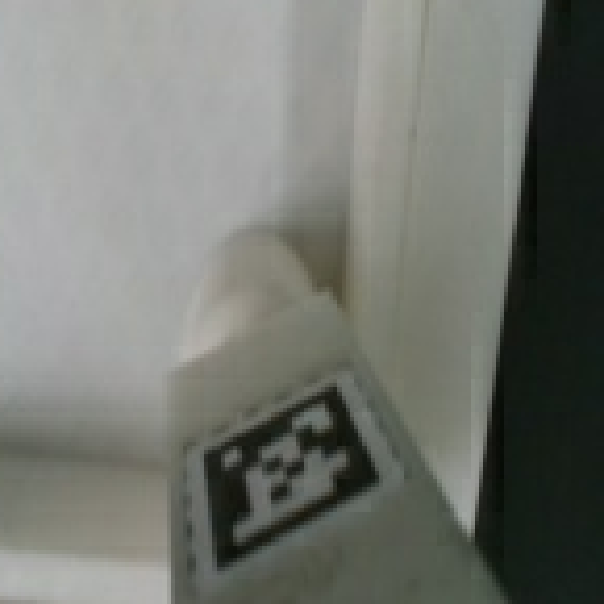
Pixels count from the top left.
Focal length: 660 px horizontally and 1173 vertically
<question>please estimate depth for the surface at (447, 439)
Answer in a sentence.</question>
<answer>It's roughly 5.3 inches from the lens.</answer>
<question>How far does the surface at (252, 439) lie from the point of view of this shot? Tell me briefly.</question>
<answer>3.7 inches, roughly.</answer>
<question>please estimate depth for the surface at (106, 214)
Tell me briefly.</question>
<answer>About 5.8 inches.</answer>
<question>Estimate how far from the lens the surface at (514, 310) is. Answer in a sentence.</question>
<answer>It's roughly 6.3 inches from the lens.</answer>
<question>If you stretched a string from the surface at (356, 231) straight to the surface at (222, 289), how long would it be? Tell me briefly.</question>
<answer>Estimated: 1.2 inches.</answer>
